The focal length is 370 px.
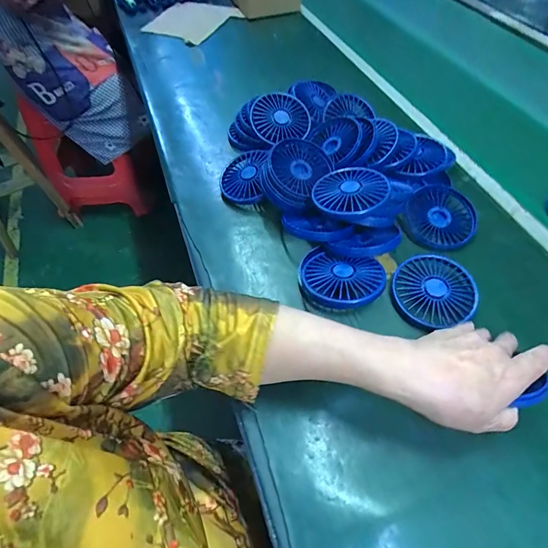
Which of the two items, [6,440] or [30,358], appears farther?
[30,358]

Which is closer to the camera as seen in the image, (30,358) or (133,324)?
(30,358)

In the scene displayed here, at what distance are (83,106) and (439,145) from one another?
35.36 inches

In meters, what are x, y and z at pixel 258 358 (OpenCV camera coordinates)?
(-0.012, 0.069, 0.301)

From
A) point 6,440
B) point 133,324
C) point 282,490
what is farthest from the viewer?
point 282,490

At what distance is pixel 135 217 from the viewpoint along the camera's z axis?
134.9cm

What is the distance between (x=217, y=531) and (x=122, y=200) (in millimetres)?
1173

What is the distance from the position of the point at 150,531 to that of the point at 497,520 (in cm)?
26.1

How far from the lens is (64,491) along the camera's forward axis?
18.4cm

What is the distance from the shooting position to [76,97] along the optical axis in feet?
3.052

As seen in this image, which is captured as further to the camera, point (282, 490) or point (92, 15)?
point (92, 15)

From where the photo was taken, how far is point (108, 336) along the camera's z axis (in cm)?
24.6

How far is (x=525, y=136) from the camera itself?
120.1 cm

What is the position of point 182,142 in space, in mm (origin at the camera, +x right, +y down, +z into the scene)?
(-144, -206, 571)

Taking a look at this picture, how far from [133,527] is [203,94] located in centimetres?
65.7

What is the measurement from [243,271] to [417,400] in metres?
0.235

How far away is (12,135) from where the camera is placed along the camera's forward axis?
0.943m

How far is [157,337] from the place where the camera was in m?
0.276

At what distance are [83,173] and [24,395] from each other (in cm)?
121.2

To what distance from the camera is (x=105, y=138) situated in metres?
1.078

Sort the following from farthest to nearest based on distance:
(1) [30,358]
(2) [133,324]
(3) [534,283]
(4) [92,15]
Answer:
(4) [92,15] > (3) [534,283] > (2) [133,324] > (1) [30,358]

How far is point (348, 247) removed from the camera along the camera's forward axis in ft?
1.353

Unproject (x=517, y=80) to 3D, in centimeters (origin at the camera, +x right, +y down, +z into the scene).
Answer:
(74.4, -59.2, 112.2)
